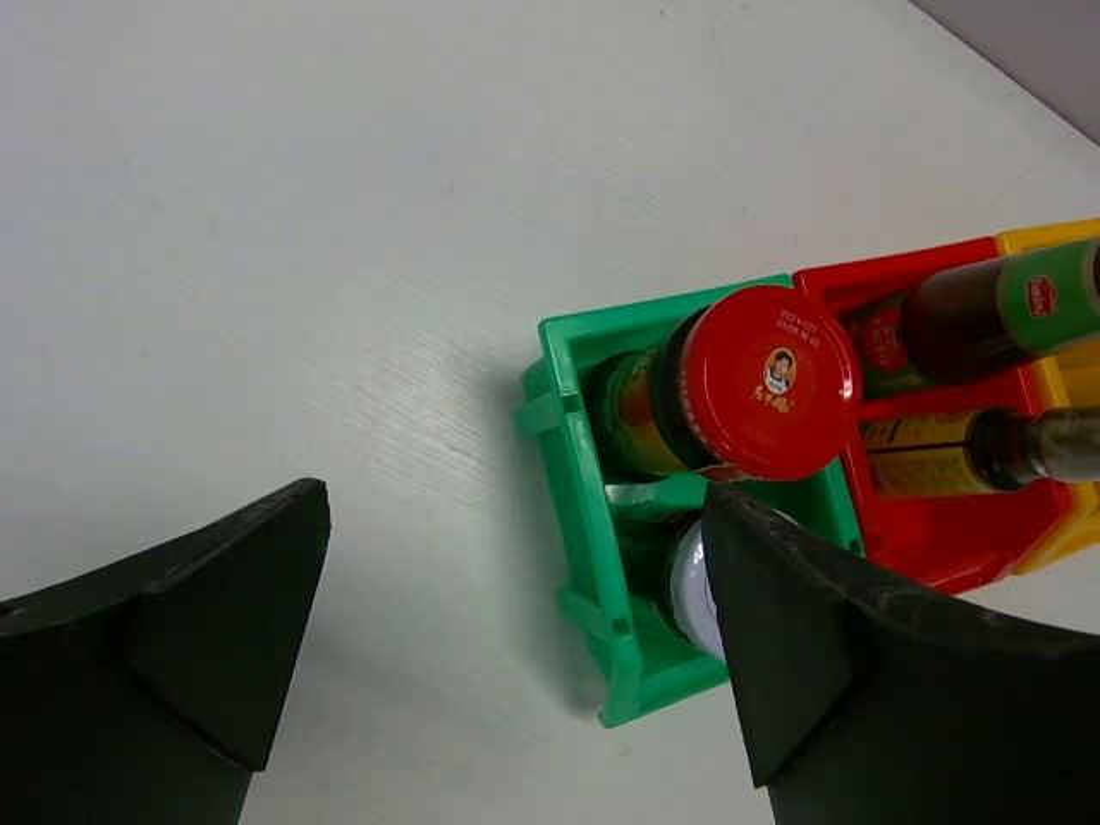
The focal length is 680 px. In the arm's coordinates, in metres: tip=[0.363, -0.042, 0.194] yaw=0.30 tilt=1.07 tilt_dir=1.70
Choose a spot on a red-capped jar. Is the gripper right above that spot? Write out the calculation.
Red-capped jar: pixel (769, 382)
Where the gripper would land: (412, 510)
Gap right in the picture: about 0.097 m
Gap up in the picture: about 0.040 m
Picture right, in the arm's axes = (cos(yaw), sin(yaw)) = (cos(0.30), sin(0.30)) = (0.955, 0.296)
Picture up, in the arm's axes = (-sin(yaw), cos(yaw)) = (-0.296, 0.955)
Move = gap right * picture right + gap up * picture up = 0.097 * (0.955, 0.296) + 0.040 * (-0.296, 0.955) = (0.081, 0.067) m
Goal = tip + move = (0.363, -0.042) + (0.081, 0.067) = (0.444, 0.025) m
Length of the move = sqrt(0.081^2 + 0.067^2) = 0.105 m
Lined up (within 0.02 m)? 0.105 >= 0.02, so no
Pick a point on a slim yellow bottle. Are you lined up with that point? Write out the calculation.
Slim yellow bottle: pixel (928, 456)
Where the gripper would land: (412, 510)
Gap right in the picture: about 0.214 m
Gap up in the picture: about 0.024 m
Picture right, in the arm's axes = (cos(yaw), sin(yaw)) = (cos(0.30), sin(0.30)) = (0.955, 0.296)
Picture up, in the arm's axes = (-sin(yaw), cos(yaw)) = (-0.296, 0.955)
Move = gap right * picture right + gap up * picture up = 0.214 * (0.955, 0.296) + 0.024 * (-0.296, 0.955) = (0.197, 0.086) m
Goal = tip + move = (0.363, -0.042) + (0.197, 0.086) = (0.560, 0.044) m
Length of the move = sqrt(0.197^2 + 0.086^2) = 0.215 m
Lined up (within 0.02 m)? 0.215 >= 0.02, so no
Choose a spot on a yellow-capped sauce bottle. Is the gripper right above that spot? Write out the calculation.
Yellow-capped sauce bottle: pixel (980, 310)
Where the gripper would land: (412, 510)
Gap right in the picture: about 0.205 m
Gap up in the picture: about 0.079 m
Picture right, in the arm's axes = (cos(yaw), sin(yaw)) = (cos(0.30), sin(0.30)) = (0.955, 0.296)
Picture up, in the arm's axes = (-sin(yaw), cos(yaw)) = (-0.296, 0.955)
Move = gap right * picture right + gap up * picture up = 0.205 * (0.955, 0.296) + 0.079 * (-0.296, 0.955) = (0.172, 0.136) m
Goal = tip + move = (0.363, -0.042) + (0.172, 0.136) = (0.535, 0.094) m
Length of the move = sqrt(0.172^2 + 0.136^2) = 0.219 m
Lined up (within 0.02 m)? 0.219 >= 0.02, so no
